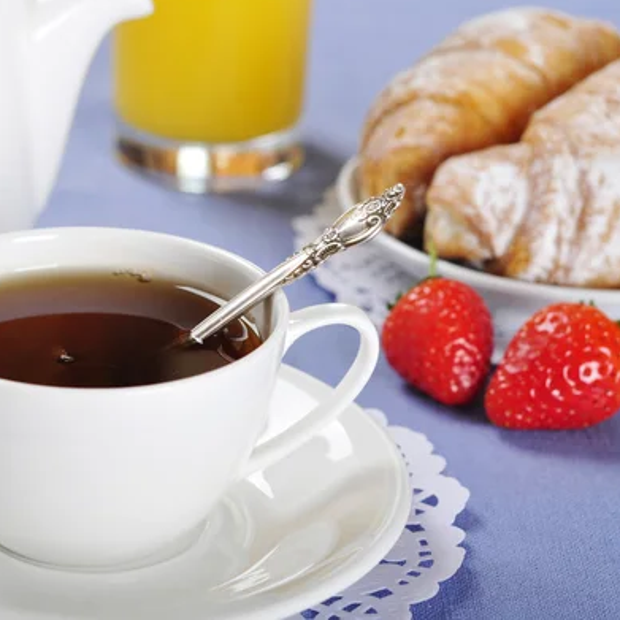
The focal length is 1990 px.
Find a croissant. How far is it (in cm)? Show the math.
Position in the image: (474, 97)
Opposite edges: (360, 173), (592, 21)
Size in pixels = √((592 - 360)² + (173 - 21)²) = 277 px
Actual size ≈ 8.8 cm
Depth = focal length × actual size / size in pixels = 1990 × 8.8 / 277 = 63.2 cm
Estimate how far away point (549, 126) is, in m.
0.59
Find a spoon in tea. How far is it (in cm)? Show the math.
Position in the image: (303, 260)
Opposite edges: (170, 346), (403, 192)
Size in pixels = √((403 - 170)² + (346 - 192)²) = 279 px
Actual size ≈ 6.3 cm
Depth = focal length × actual size / size in pixels = 1990 × 6.3 / 279 = 44.9 cm
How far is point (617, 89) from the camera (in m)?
0.61
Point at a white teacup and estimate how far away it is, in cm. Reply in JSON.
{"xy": [105, 433], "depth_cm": 39.7}
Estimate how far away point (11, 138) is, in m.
0.53
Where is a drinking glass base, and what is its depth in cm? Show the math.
Position in the image: (211, 160)
Opposite edges: (119, 157), (300, 164)
Size in pixels = √((300 - 119)² + (164 - 157)²) = 181 px
Actual size ≈ 6.3 cm
Depth = focal length × actual size / size in pixels = 1990 × 6.3 / 181 = 69.3 cm
